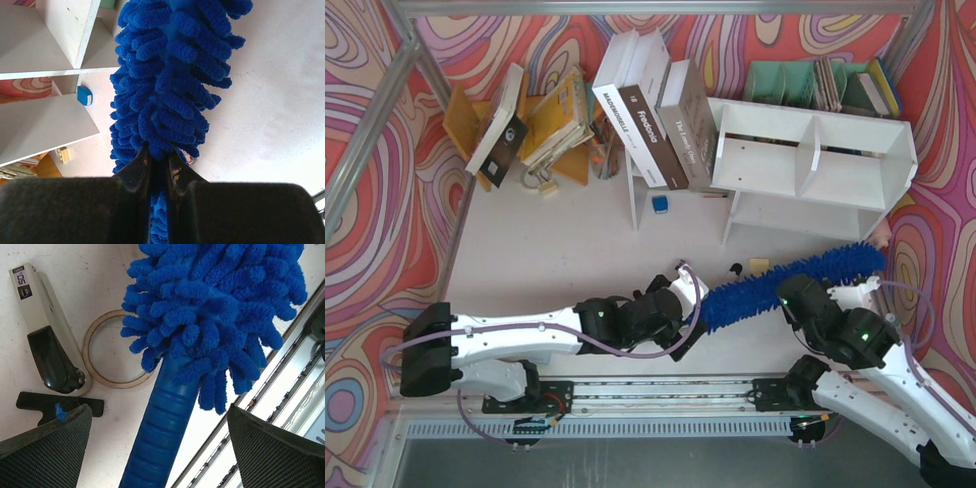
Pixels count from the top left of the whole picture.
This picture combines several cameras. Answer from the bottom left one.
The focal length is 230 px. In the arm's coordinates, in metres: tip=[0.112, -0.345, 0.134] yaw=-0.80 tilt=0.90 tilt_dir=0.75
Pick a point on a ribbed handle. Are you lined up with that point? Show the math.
Ribbed handle: pixel (158, 435)
Spot straight below the gripper: (158, 410)
Gap right in the image ~ -0.001 m
Gap up in the image ~ -0.008 m
Image right, in the arm's axes = (cos(yaw), sin(yaw)) = (cos(-0.80), sin(-0.80)) = (0.697, -0.717)
Image up, in the arm's axes = (-sin(yaw), cos(yaw)) = (0.717, 0.697)
Move = gap right * image right + gap up * image up = -0.001 * (0.697, -0.717) + (-0.008) * (0.717, 0.697) = (-0.006, -0.005) m
Goal = tip + move = (0.112, -0.345) + (-0.006, -0.005) = (0.106, -0.350) m
Length of the move = sqrt((-0.006)**2 + (-0.005)**2) = 0.008 m
Lined up (within 0.02 m)? 0.008 < 0.02, so yes
